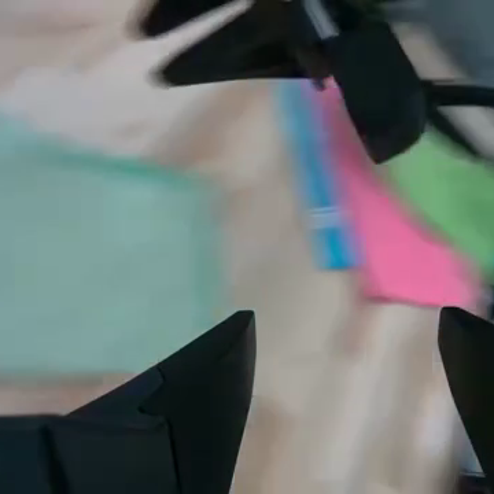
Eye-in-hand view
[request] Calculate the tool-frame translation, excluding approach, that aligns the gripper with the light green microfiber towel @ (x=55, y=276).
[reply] left by 17.1 cm / down by 5.7 cm
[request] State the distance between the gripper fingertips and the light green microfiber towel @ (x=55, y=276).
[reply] 24.4 cm
